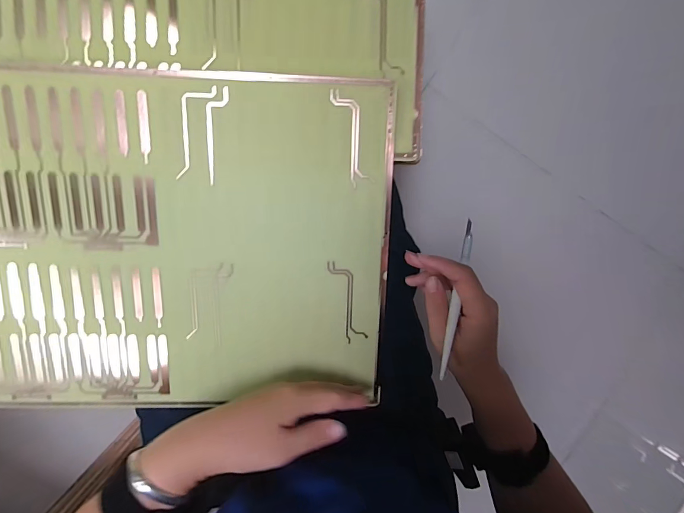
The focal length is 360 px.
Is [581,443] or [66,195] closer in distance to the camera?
[66,195]

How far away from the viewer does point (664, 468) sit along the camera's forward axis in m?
1.059

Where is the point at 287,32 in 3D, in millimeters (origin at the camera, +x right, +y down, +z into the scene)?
(-51, -209, 330)

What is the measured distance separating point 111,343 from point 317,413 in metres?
0.224

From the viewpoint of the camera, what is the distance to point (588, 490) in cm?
123.9

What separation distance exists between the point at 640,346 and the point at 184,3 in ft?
5.151

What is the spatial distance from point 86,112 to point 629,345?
5.256ft

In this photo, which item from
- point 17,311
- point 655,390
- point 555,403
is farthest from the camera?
point 555,403

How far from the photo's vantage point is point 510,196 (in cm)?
123.2

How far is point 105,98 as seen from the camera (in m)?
0.314

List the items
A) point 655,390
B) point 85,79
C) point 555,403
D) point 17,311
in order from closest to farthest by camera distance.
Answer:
point 85,79, point 17,311, point 655,390, point 555,403

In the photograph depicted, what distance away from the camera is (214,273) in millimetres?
358

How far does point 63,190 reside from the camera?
12.94 inches

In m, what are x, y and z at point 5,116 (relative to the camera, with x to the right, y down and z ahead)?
(-0.298, -0.124, 0.315)

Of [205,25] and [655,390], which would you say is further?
[655,390]

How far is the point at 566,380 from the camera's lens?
1383 millimetres

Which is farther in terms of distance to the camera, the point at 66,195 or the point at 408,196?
the point at 408,196

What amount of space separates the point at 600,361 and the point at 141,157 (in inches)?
62.54

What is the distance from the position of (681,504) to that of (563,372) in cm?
46.8

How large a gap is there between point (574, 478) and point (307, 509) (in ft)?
4.556

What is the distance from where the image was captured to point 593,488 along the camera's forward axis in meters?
1.228

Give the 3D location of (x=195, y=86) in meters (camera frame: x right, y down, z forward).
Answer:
(-0.132, -0.153, 0.319)

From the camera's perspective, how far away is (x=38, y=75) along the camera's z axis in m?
0.311
